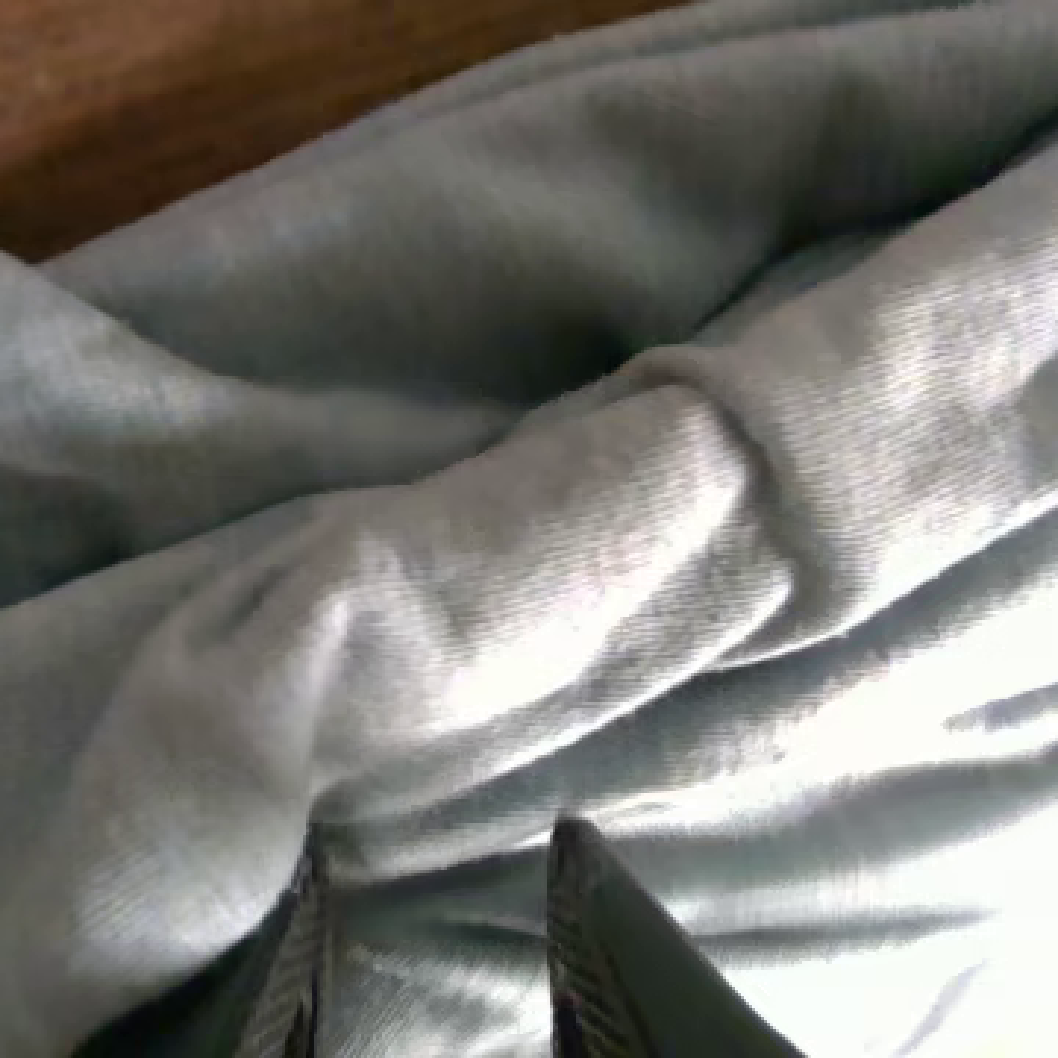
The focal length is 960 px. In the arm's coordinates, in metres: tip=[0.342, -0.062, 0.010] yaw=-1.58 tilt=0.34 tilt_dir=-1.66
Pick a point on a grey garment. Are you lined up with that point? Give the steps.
Grey garment: at (692, 456)
Spot straight below the gripper: (412, 818)
Offset right in the picture ≈ 0.028 m
Offset up in the picture ≈ 0.038 m
Picture right, in the arm's axes = (cos(yaw), sin(yaw)) = (cos(-1.58), sin(-1.58)) = (-0.009, -1.000)
Picture up, in the arm's axes = (-sin(yaw), cos(yaw)) = (1.000, -0.009)
Move = offset right * picture right + offset up * picture up = 0.028 * (-0.009, -1.000) + 0.038 * (1.000, -0.009) = (0.038, -0.028) m
Target = tip + move = (0.342, -0.062) + (0.038, -0.028) = (0.380, -0.090) m
Length of the move = sqrt(0.038^2 + (-0.028)^2) = 0.047 m
Lined up (within 0.02 m)? 0.047 >= 0.02, so no
